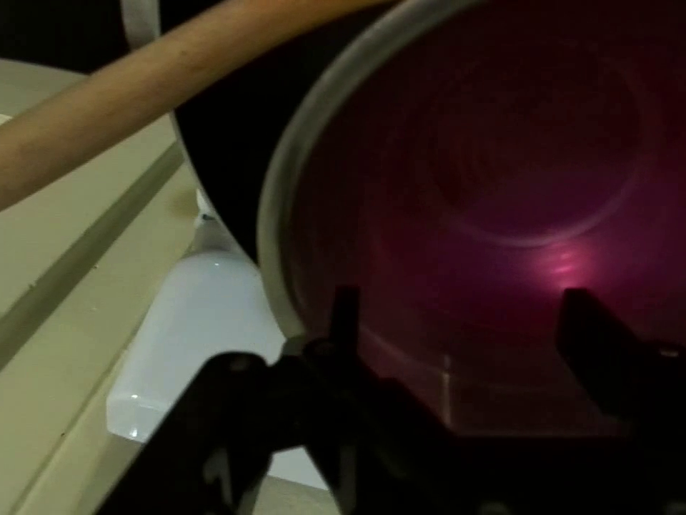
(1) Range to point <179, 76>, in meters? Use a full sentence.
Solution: The z-distance from the camera to point <179, 76> is 0.157 m.
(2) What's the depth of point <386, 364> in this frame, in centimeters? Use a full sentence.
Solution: Point <386, 364> sits 19.2 cm from the camera.
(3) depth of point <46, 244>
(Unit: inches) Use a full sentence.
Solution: From where the picture was taken, point <46, 244> is about 14.8 in away.
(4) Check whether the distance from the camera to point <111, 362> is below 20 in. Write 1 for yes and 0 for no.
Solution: 1
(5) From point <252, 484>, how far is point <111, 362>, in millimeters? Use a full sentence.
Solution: Between point <252, 484> and point <111, 362>, the distance is 252 mm.
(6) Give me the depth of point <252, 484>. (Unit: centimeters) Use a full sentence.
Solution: Relative to the camera, point <252, 484> sits at a depth of 11.1 cm.
